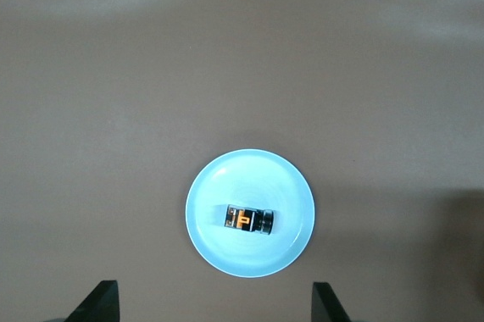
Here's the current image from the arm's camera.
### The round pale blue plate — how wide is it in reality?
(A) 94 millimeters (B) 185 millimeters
B

